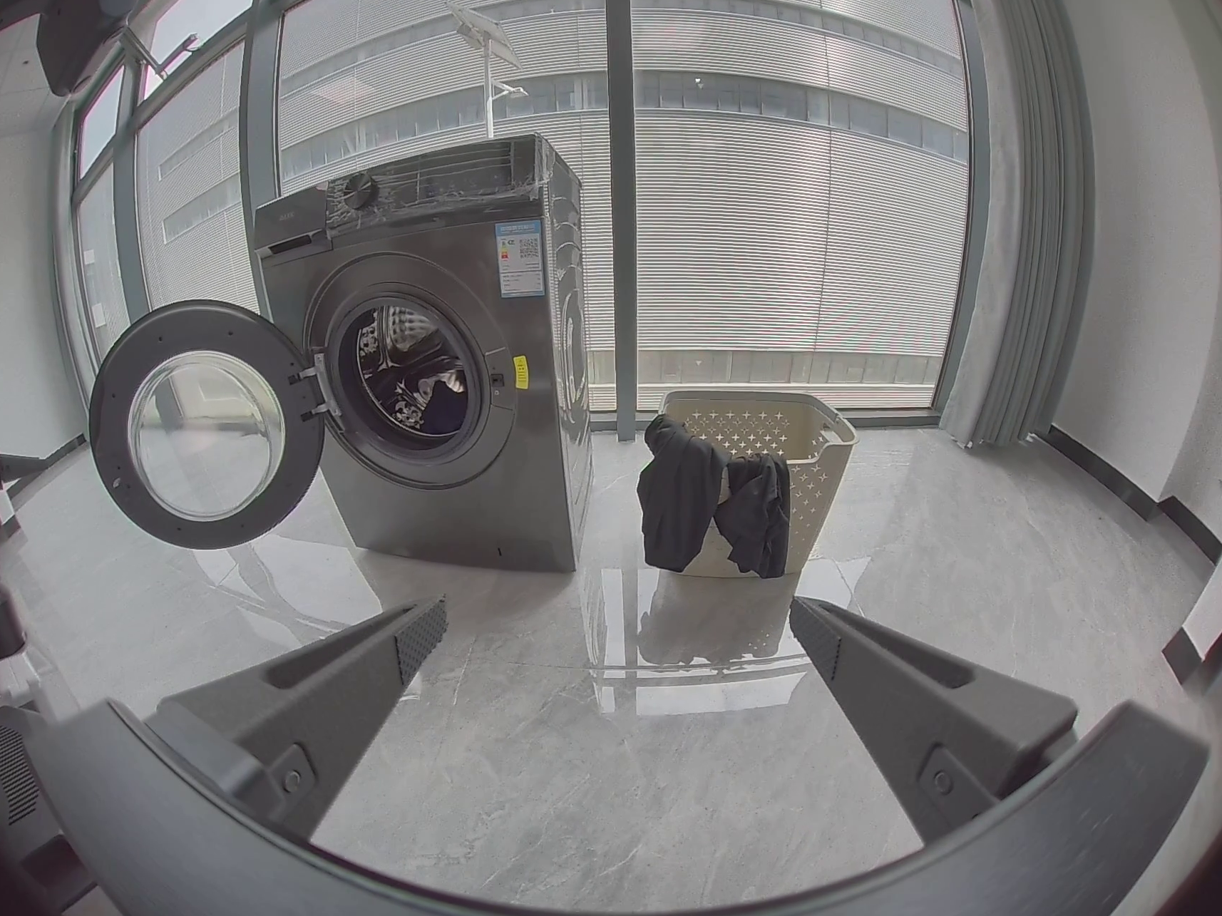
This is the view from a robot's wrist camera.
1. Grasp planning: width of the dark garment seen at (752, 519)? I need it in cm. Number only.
13
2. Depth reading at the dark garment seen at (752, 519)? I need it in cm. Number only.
61
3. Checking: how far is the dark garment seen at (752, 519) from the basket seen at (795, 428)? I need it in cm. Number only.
34
